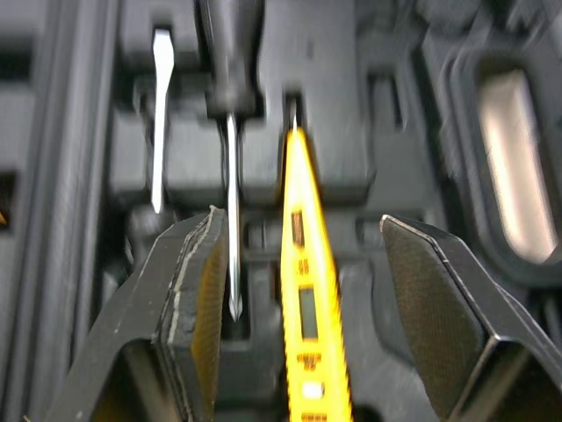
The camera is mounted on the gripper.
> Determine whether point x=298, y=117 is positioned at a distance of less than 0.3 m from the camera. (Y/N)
Y.
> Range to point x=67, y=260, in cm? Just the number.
11.2
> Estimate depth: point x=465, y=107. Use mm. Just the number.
143
